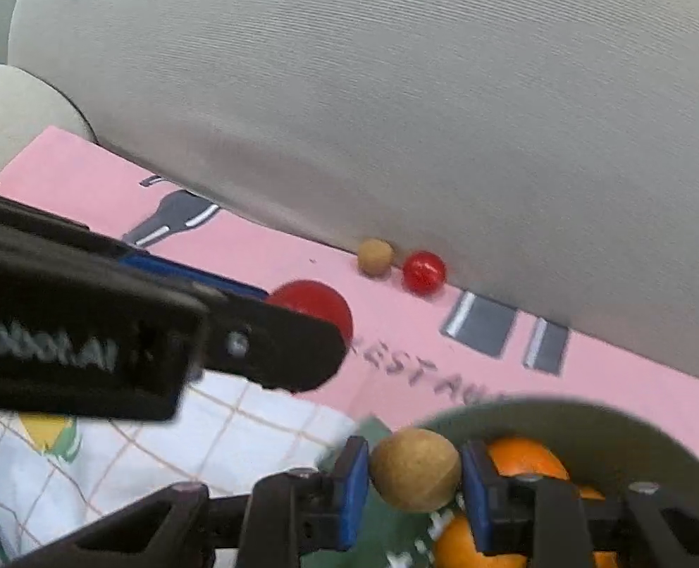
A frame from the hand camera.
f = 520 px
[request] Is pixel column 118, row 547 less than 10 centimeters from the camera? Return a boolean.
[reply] true
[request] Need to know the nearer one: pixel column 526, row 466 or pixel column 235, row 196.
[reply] pixel column 526, row 466
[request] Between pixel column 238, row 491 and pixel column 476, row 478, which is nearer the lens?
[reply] pixel column 476, row 478
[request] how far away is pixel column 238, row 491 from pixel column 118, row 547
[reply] 20.7 centimeters
